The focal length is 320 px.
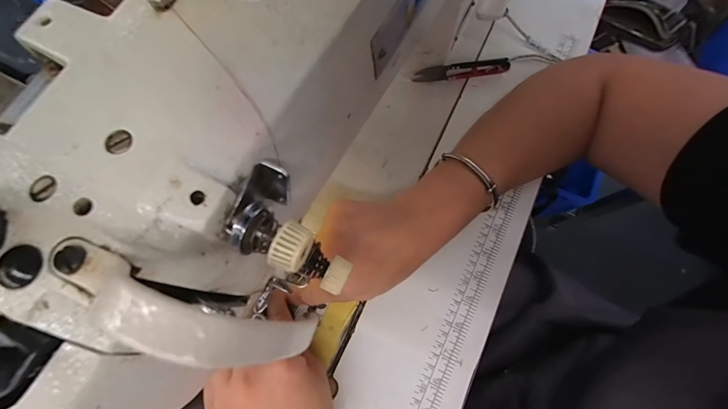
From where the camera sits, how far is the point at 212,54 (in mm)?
102

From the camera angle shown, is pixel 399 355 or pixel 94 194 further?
pixel 399 355

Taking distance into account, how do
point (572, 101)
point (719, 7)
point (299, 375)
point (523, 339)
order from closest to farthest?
1. point (299, 375)
2. point (572, 101)
3. point (523, 339)
4. point (719, 7)

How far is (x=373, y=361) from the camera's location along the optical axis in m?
0.28

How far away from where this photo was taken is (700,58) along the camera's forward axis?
22.03 inches

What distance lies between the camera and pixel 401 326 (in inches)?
11.38

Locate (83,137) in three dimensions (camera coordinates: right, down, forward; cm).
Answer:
(-8.2, -1.9, 9.3)

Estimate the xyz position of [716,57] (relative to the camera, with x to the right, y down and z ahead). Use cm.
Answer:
(61.1, -25.5, 55.3)

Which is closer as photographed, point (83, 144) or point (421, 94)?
point (83, 144)

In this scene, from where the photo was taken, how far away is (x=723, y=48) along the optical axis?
54.3 cm

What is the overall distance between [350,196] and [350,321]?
4.68 inches

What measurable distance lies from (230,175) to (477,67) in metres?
0.33

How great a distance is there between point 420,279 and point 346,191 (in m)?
0.11

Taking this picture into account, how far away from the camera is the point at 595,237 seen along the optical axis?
2.901 feet

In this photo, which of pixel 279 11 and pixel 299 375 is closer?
pixel 279 11

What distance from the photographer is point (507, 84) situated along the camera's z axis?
14.27 inches

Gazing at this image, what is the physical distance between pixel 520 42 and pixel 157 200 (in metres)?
0.41

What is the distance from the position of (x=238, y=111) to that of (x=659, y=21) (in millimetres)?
714

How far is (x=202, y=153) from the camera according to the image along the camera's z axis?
0.10 m

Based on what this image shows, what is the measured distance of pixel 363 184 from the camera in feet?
1.06

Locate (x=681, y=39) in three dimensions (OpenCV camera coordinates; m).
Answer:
(0.524, -0.273, 0.527)

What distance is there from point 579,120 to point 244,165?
28.7 cm

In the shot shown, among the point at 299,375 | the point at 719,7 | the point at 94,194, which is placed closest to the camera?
the point at 94,194
